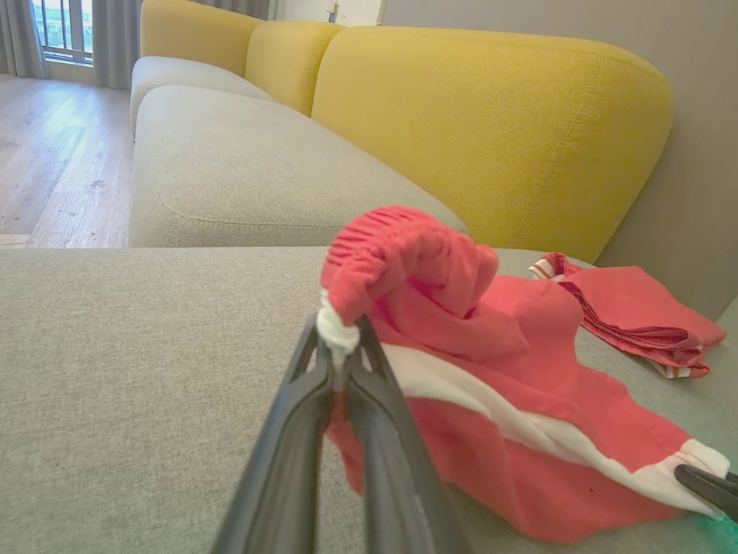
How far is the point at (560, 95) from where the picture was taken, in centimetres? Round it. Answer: Close to 64 cm.
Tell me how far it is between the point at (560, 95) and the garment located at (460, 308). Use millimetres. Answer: They're about 672 mm apart.
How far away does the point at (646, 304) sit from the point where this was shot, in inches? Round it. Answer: Depth: 15 in.
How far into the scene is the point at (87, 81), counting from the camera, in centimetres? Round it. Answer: I'd say 269 cm.
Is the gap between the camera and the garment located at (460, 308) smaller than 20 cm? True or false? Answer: true
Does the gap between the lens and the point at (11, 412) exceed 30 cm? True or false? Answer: false
